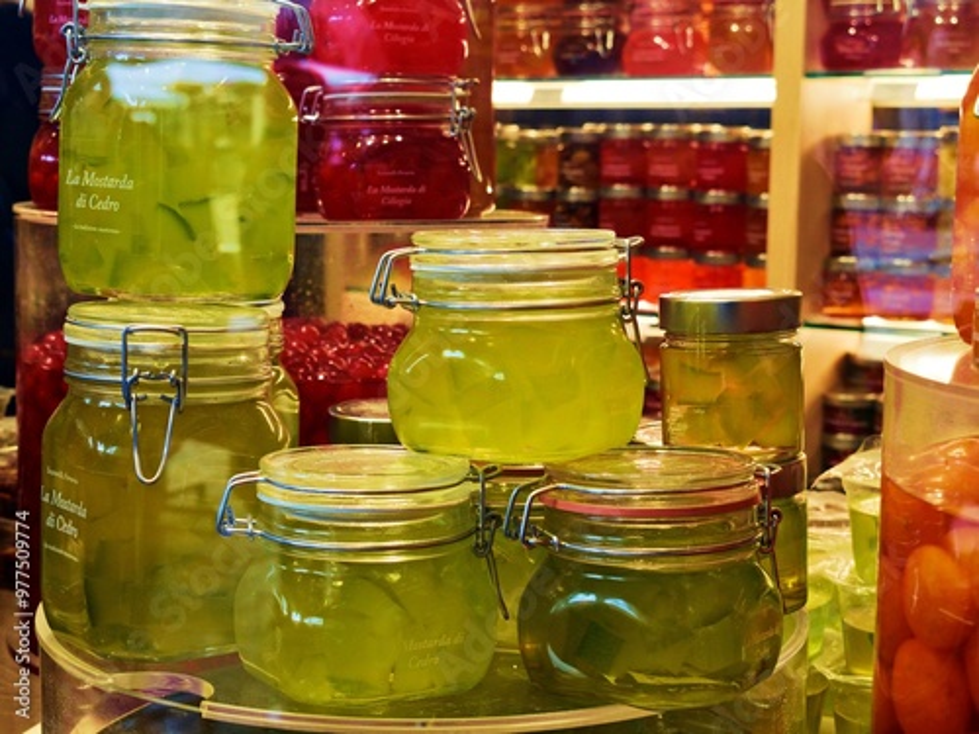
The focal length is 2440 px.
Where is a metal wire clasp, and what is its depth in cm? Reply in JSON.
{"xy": [153, 376], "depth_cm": 107.7}
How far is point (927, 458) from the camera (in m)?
0.956
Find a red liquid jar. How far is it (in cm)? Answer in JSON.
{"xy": [394, 151], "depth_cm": 133.6}
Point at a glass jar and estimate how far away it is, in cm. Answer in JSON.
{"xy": [151, 474], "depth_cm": 107.9}
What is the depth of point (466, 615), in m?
1.024
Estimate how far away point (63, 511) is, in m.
1.102
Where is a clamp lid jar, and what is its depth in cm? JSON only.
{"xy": [363, 576], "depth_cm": 100.5}
